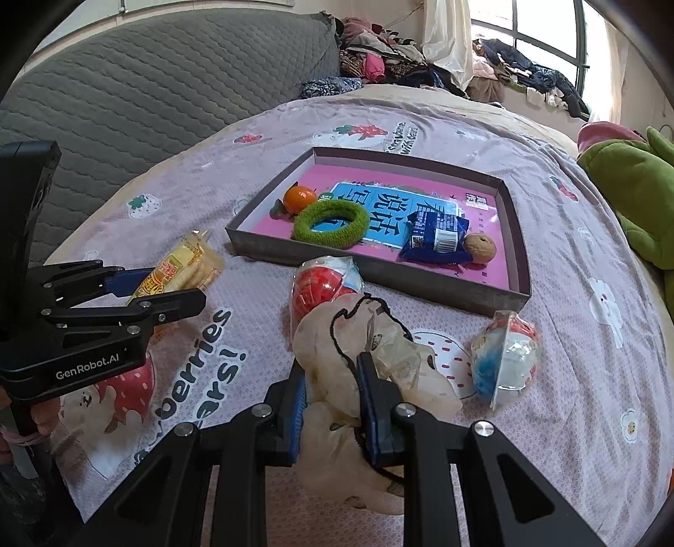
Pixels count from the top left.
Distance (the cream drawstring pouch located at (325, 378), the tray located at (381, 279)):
13.1 cm.
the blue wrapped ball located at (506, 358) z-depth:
12.3 cm.
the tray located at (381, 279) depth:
21.8 cm.
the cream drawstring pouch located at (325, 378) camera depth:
10.4 cm.
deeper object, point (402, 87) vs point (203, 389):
Point (402, 87).
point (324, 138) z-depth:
45.9 cm.
